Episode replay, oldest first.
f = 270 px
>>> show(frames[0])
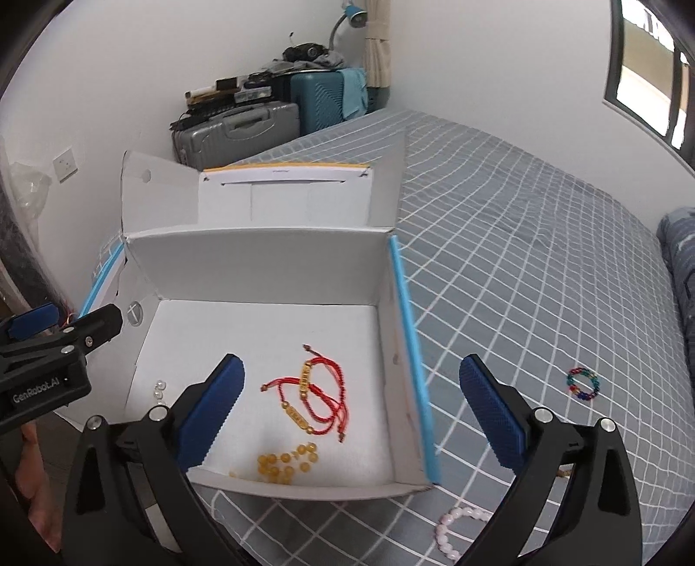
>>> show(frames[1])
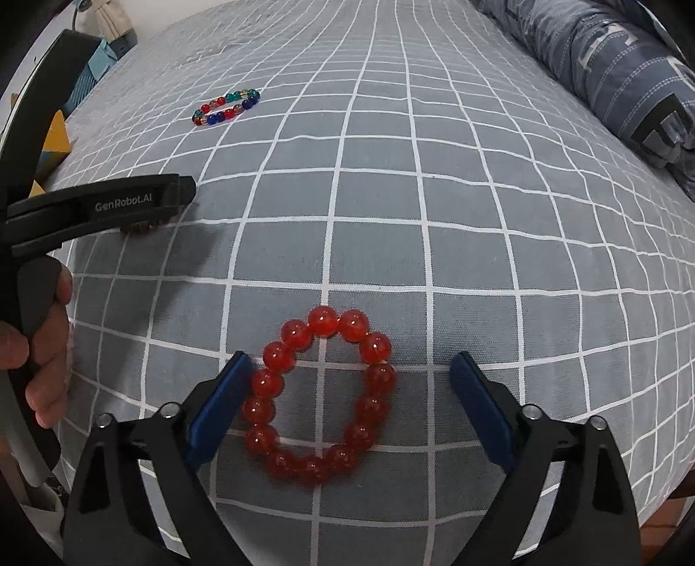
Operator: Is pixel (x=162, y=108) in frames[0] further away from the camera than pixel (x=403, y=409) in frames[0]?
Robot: yes
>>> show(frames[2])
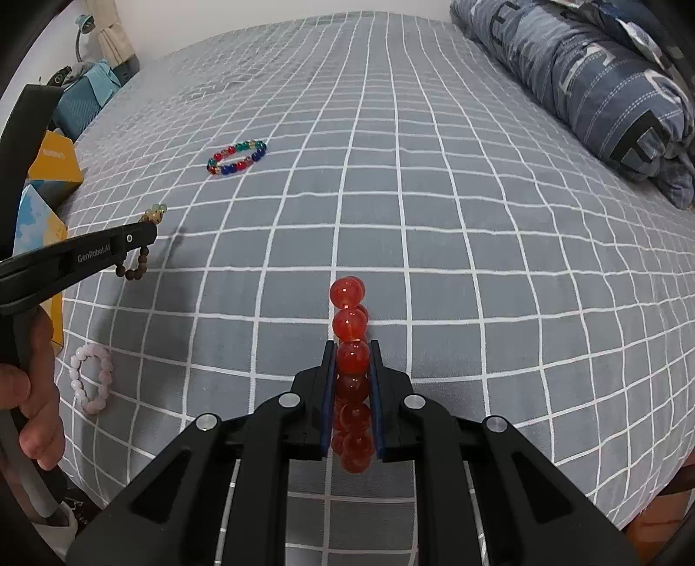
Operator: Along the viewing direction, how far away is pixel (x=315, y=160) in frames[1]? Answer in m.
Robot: about 0.156m
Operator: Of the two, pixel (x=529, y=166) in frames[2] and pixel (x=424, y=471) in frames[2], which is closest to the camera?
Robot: pixel (x=424, y=471) in frames[2]
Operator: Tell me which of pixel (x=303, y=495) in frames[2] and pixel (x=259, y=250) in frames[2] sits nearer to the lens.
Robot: pixel (x=303, y=495) in frames[2]
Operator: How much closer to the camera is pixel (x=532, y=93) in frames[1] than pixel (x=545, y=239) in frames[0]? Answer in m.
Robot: 0.293m
